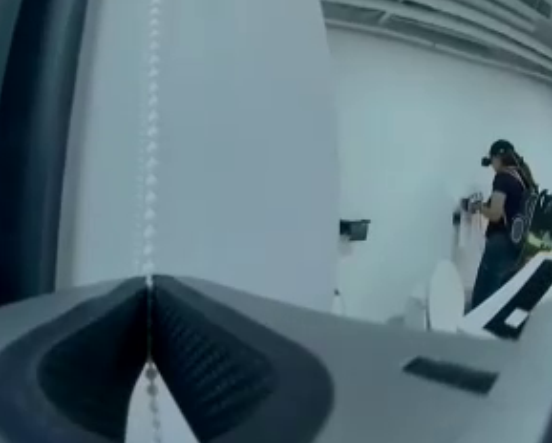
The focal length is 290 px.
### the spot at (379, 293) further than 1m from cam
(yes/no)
Yes.

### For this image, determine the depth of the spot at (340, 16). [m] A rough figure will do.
2.03m, roughly.

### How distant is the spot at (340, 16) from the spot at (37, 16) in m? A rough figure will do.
Straight line: 2.48m.

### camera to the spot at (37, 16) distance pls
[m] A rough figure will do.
0.12m from the camera.

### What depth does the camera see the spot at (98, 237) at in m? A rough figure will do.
I'd estimate 0.20m.

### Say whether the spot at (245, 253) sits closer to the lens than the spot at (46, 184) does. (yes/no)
No.

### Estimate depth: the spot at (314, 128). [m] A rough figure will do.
The depth is 0.25m.

